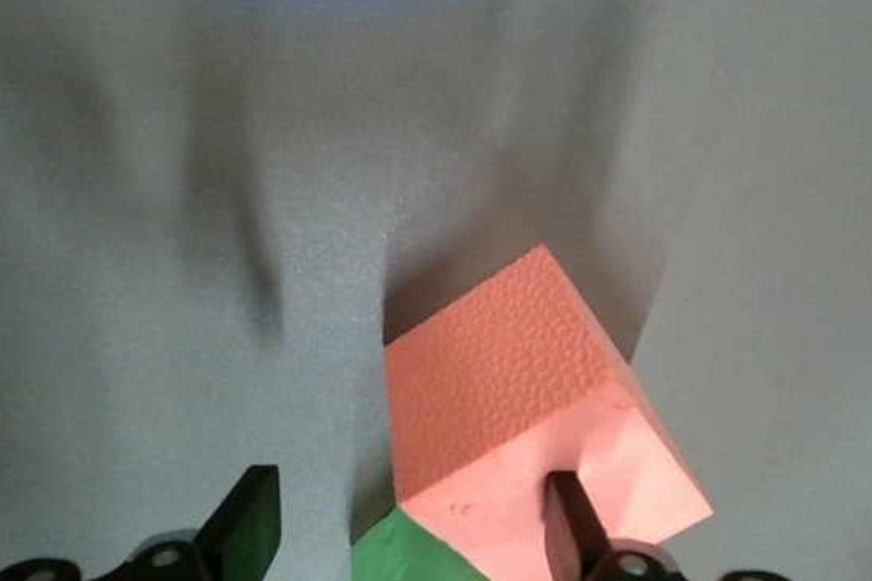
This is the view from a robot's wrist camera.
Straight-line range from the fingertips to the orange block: 4.9 centimetres.
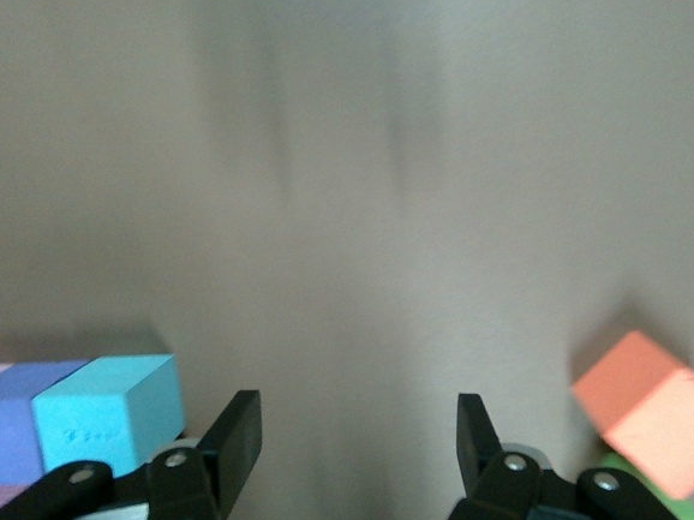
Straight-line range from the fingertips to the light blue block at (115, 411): 19.9 centimetres.
